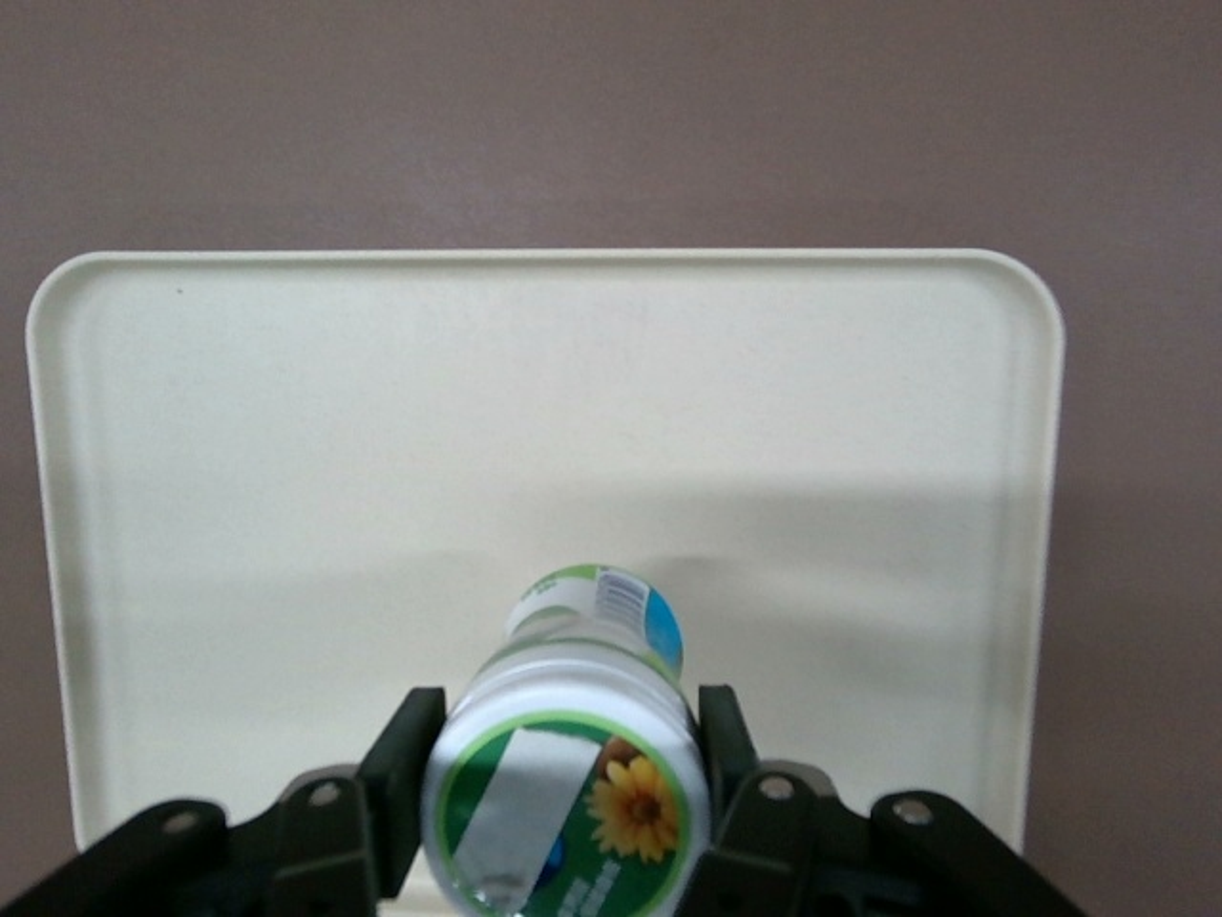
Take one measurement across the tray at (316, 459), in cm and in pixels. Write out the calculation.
Real size ≈ 38.9 cm
Opposite edges: (48, 547), (1045, 547)
Size in the image = 1045 - 48 = 997 px
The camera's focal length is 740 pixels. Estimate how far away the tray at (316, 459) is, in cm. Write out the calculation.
Depth = focal length × real size / size in the image = 740 × 38.9 / 997 = 28.9 cm
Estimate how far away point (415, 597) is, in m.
0.295
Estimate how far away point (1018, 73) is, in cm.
26.1
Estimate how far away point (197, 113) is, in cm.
27.8
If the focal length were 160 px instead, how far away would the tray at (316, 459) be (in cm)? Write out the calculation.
Depth = focal length × real size / size in the image = 160 × 38.9 / 997 = 6.2 cm
